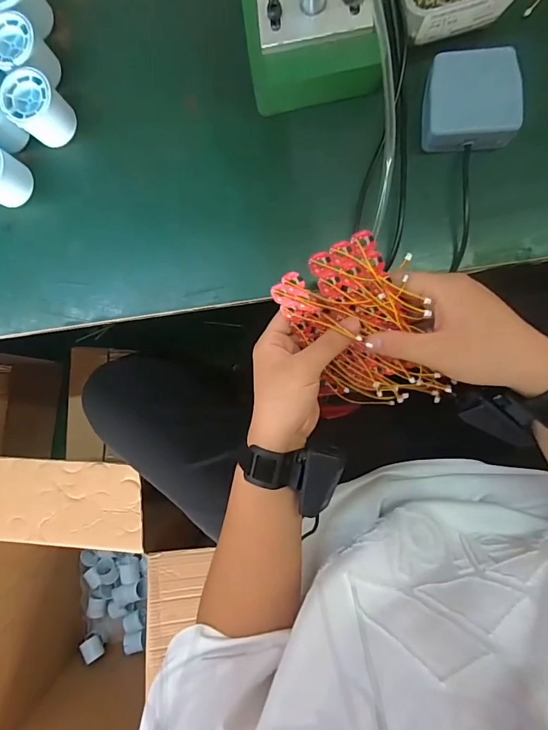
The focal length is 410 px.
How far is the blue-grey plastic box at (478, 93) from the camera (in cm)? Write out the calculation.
Opposite edges: (472, 49), (472, 149)
Real size ≈ 9.2 cm
Size in pixels = 149 - 49 = 100 px
Distance = focal length * real size / size in pixels = 410 * 9.2 / 100 = 37.7 cm
